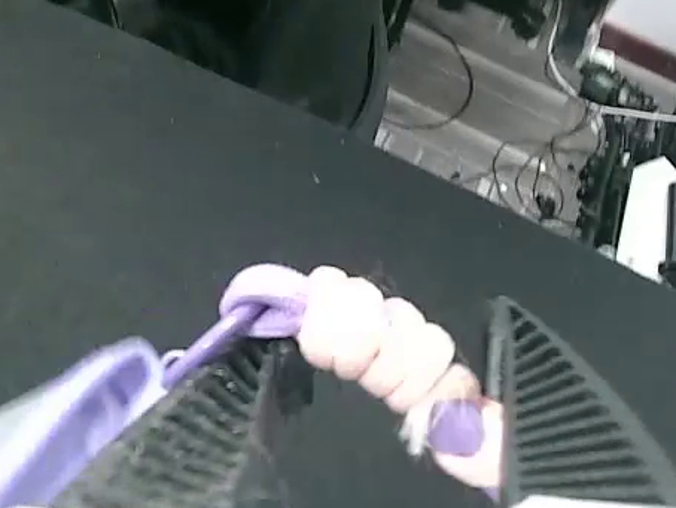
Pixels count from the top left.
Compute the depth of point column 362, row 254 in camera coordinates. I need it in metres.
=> 0.374
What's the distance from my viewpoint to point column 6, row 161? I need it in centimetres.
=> 36.0
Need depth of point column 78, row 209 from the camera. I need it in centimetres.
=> 35.6
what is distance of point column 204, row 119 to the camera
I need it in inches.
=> 15.5
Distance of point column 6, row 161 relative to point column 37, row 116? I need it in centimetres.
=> 3.2
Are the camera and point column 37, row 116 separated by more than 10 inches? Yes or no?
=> Yes
